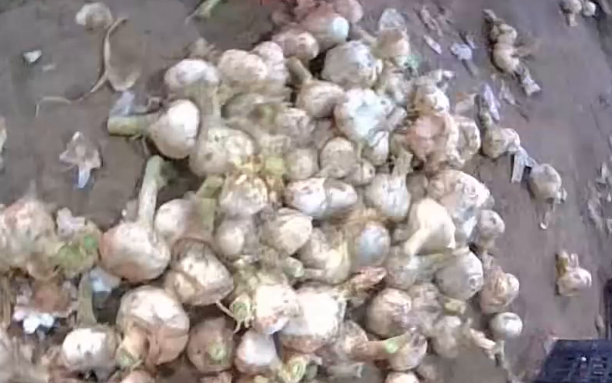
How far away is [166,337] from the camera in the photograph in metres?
0.379

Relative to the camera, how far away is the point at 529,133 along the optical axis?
898mm

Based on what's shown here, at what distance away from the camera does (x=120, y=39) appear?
0.485m

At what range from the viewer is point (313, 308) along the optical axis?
0.441 meters

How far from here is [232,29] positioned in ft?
1.917

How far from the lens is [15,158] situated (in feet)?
1.332

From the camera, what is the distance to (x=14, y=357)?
34.1 cm

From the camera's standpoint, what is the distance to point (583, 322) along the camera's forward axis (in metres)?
0.878
